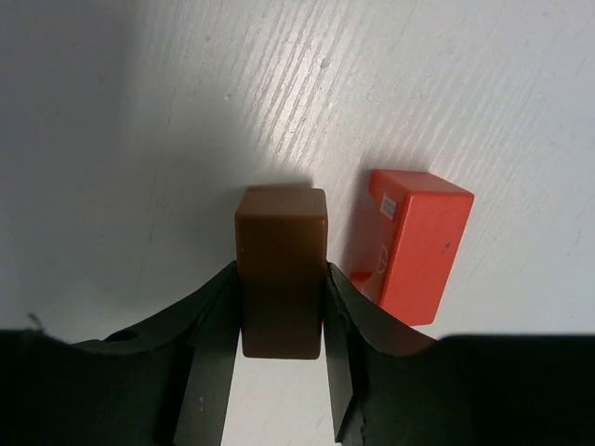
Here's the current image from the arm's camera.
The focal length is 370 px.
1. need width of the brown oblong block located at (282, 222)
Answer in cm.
3.0cm
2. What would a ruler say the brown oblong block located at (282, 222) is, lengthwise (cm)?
6.5cm
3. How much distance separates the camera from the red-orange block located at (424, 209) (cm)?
13.0cm
